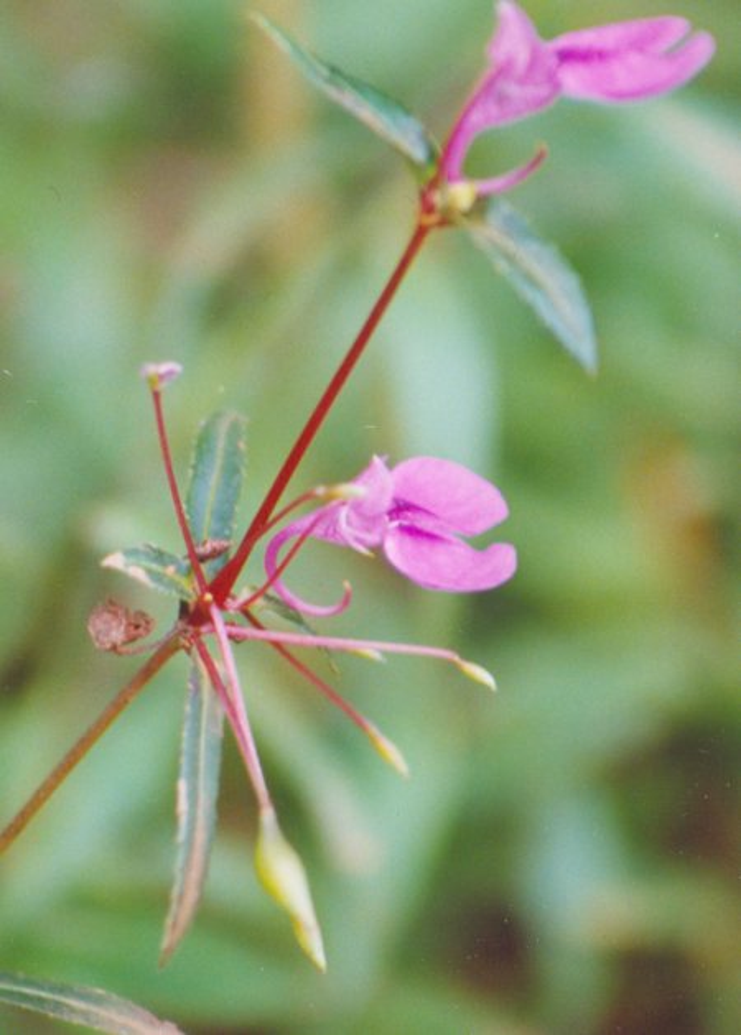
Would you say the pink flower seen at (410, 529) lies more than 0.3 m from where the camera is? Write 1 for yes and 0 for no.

0

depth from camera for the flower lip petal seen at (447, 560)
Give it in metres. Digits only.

0.184

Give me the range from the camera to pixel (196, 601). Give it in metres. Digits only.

0.186

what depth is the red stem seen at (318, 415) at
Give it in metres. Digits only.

0.177

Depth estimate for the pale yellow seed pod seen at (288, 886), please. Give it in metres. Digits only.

0.166

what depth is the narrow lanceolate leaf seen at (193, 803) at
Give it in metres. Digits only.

0.173

